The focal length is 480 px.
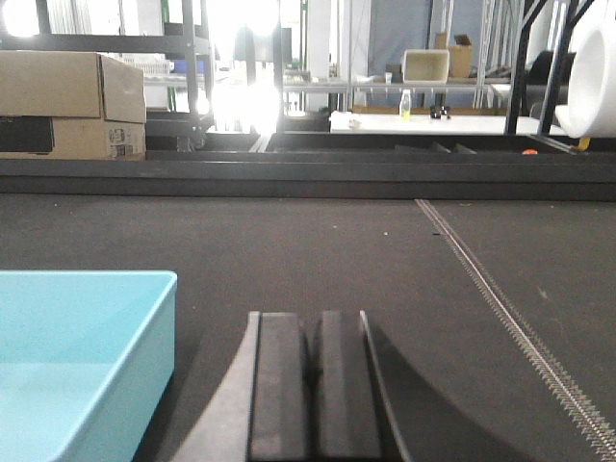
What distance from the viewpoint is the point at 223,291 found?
24.82 inches

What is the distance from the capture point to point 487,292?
0.63 metres

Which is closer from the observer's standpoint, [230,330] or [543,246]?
[230,330]

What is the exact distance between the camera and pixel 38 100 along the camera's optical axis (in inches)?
38.53

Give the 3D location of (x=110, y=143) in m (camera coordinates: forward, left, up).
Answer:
(1.041, 0.430, 0.156)

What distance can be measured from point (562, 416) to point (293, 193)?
70.2 centimetres

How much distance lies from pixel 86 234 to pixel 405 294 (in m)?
0.54

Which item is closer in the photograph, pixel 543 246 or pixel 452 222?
pixel 543 246

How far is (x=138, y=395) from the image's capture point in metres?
0.36

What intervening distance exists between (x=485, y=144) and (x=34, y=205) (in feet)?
5.67

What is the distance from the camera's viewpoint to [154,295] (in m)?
0.46

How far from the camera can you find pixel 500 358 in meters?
0.49

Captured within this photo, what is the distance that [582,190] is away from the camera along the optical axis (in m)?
1.02

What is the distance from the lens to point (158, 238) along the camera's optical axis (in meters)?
0.80

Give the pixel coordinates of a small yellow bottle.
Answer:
[406,103]

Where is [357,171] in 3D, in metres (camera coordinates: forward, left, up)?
(1.015, -0.103, 0.093)

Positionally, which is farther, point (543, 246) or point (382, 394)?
point (543, 246)

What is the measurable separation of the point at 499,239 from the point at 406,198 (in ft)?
0.85
